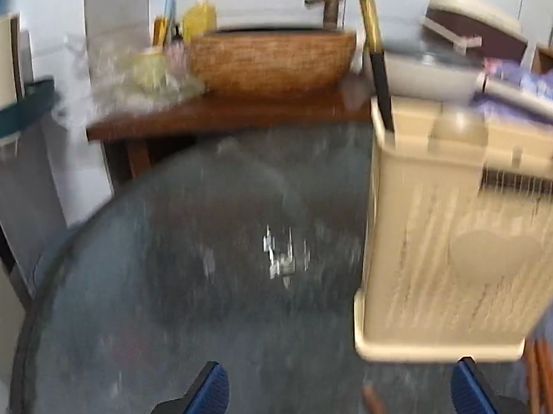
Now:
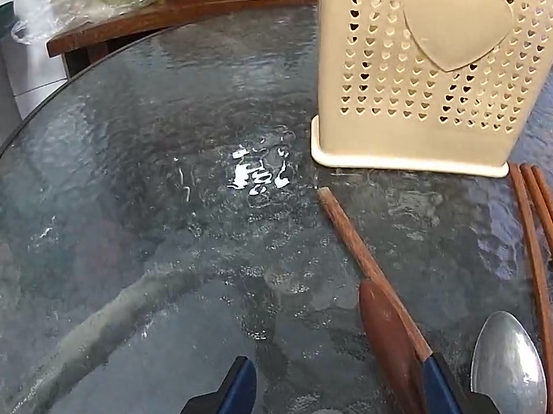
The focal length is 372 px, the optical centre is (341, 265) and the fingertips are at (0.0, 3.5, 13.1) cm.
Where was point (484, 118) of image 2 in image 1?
[508, 316]
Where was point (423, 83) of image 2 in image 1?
[458, 297]
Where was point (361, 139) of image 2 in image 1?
[399, 336]
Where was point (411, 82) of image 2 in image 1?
[447, 298]
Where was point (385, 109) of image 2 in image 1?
[423, 317]
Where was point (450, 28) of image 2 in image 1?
[487, 260]
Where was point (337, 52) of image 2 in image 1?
[385, 276]
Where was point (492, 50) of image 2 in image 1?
[521, 268]
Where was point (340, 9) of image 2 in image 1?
[392, 248]
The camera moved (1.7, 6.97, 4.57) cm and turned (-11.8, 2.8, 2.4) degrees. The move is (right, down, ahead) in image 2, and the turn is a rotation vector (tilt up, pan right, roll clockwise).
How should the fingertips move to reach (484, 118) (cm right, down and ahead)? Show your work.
Match in image 1: (508, 316)
Lens distortion: too large to triangulate
Depth ≈ 19.7 cm
Right of the camera ≈ 8.5 cm
Down from the camera ≈ -8.7 cm
From the fingertips = (right, down, depth) - fingertips = (8.5, -8.7, 19.7) - (0.0, 3.5, 13.1) = (8.5, -12.2, 6.6) cm
Is that point where the fingertips would close? no
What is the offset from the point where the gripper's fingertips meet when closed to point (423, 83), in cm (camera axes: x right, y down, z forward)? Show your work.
Match in image 1: (458, 297)
Lens distortion: too large to triangulate
Depth ≈ 17.8 cm
Right of the camera ≈ 4.4 cm
Down from the camera ≈ -9.7 cm
From the fingertips = (right, down, depth) - fingertips = (4.4, -9.7, 17.8) - (0.0, 3.5, 13.1) = (4.4, -13.2, 4.7) cm
Is that point where the fingertips would close? no
